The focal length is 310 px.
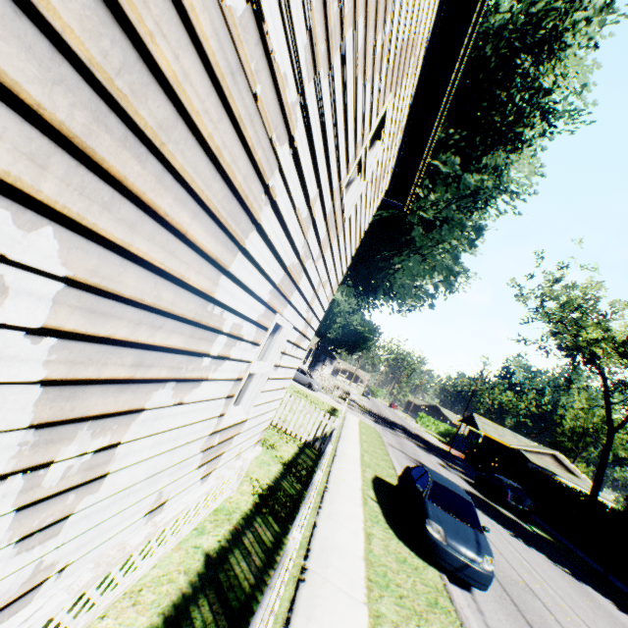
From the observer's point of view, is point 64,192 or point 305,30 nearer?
point 64,192

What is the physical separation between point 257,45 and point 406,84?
440 cm

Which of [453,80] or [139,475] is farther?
[453,80]

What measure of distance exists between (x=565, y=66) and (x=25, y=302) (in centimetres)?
1835

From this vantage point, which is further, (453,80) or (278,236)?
(453,80)

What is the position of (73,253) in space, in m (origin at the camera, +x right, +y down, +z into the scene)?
(-0.99, -0.25, 1.28)

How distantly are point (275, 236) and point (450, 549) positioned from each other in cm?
843

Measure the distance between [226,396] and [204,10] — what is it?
3.25 m

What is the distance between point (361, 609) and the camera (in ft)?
16.1

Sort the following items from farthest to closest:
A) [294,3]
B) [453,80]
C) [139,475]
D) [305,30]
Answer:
[453,80] → [139,475] → [305,30] → [294,3]

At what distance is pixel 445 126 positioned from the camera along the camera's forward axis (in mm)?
12414

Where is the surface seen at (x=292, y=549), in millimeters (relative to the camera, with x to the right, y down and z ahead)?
(-248, 2763, 3691)

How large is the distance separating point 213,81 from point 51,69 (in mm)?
769

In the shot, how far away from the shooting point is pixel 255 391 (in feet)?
15.8

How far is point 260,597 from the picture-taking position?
4.35 metres

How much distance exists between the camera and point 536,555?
516 inches

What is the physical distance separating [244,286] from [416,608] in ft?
21.7

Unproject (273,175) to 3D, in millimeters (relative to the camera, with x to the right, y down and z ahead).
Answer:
(-320, -1090, 2465)

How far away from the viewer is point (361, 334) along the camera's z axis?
190 feet

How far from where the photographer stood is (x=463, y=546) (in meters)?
7.43

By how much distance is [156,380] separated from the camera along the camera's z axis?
221 centimetres

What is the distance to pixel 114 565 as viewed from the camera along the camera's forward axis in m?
2.60

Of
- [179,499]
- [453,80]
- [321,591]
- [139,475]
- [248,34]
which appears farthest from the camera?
[453,80]
